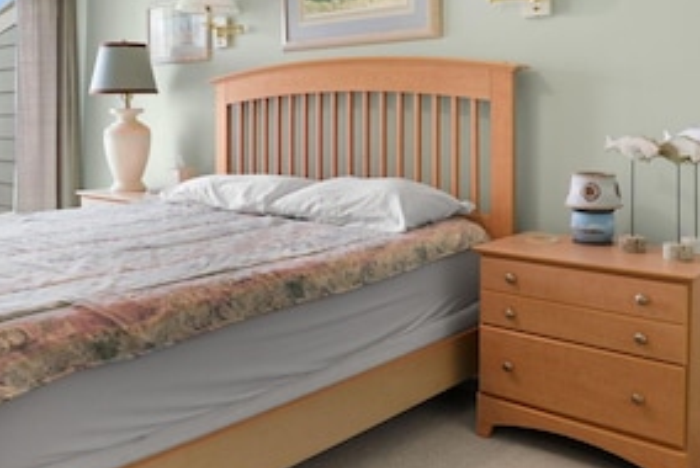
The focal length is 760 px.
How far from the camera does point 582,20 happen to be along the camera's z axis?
2978 mm

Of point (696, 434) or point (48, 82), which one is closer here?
point (696, 434)

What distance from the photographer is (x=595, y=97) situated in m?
2.99

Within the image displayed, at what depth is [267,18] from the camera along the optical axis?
160 inches

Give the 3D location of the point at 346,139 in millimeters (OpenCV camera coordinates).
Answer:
(-28, -472, 3687)

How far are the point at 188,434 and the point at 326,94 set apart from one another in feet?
7.17

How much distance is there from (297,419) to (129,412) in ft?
1.99

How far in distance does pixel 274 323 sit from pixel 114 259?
0.57m

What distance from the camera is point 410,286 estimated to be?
273cm

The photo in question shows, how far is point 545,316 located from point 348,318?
26.5 inches

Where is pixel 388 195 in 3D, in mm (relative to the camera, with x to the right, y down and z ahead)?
(138, -156, 2954)

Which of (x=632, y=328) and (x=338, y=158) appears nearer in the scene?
(x=632, y=328)

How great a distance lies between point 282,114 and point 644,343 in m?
2.18

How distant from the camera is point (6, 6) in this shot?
5001 millimetres

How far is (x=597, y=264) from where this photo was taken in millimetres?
2490

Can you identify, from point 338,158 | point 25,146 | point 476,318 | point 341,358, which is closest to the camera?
point 341,358

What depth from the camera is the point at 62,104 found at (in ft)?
16.6

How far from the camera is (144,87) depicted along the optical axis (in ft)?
14.0

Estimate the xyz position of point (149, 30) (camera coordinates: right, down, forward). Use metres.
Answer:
(-1.31, -1.32, 4.70)

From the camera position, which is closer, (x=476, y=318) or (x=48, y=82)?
(x=476, y=318)

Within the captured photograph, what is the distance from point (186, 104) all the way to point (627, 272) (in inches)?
118

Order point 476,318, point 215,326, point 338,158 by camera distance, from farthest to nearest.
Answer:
point 338,158 → point 476,318 → point 215,326

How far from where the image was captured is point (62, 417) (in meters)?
1.65
